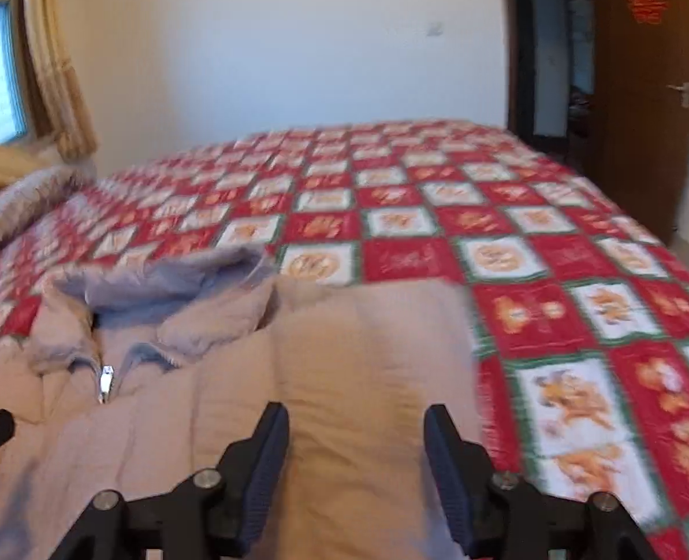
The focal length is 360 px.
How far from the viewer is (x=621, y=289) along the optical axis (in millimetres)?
284

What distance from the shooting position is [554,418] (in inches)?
7.40

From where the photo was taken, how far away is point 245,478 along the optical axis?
0.073 metres

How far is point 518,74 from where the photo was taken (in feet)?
9.371

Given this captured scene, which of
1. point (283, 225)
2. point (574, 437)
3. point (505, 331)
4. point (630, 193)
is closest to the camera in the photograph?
point (574, 437)

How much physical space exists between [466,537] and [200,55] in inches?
86.41

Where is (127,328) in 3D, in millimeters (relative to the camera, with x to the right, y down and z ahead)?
(-203, 40, 284)

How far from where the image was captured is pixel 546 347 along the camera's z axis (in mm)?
241

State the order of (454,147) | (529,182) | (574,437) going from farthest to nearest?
(454,147), (529,182), (574,437)

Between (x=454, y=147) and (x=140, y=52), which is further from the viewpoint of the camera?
(x=140, y=52)

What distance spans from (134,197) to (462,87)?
1.827 m

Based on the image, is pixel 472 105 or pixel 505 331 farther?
pixel 472 105

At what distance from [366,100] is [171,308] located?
1.882m

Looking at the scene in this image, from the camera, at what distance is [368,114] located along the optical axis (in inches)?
73.71

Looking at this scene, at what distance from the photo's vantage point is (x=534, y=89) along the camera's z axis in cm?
292.9

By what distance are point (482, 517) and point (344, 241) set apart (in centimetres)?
36.4

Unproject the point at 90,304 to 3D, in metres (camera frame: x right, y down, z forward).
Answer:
(-0.252, 0.016, 0.286)

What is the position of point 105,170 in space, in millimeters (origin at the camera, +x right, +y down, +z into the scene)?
(-1461, -720, 1754)

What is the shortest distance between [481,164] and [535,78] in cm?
339.9

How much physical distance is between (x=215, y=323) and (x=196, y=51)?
2023 mm

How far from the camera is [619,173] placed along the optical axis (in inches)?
69.61

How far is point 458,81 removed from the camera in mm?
1768
